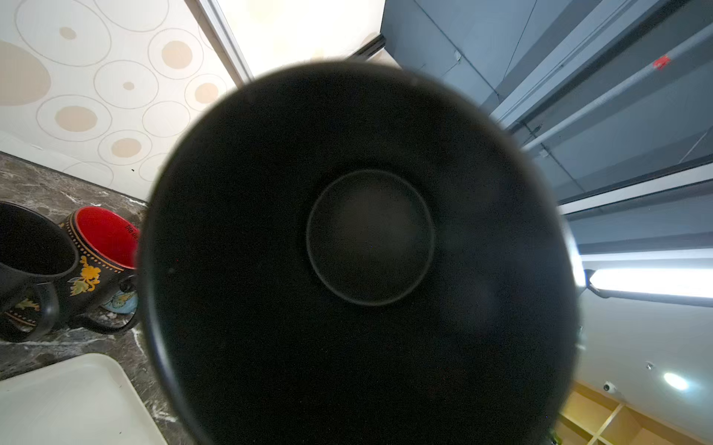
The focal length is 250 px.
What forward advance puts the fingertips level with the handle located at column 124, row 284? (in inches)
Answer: Roughly 7.9in ahead of the tips.
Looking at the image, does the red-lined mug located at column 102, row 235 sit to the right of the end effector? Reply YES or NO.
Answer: NO
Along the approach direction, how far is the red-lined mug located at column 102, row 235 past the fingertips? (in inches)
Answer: 10.0in ahead.
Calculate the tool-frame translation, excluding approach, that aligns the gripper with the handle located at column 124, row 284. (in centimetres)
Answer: To center the handle located at column 124, row 284 on the tool axis, the gripper moves 29.6cm to the left and 12.6cm down.
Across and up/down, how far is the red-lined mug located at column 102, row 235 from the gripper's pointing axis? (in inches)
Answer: Move the gripper 14.0in to the left and 3.4in down.
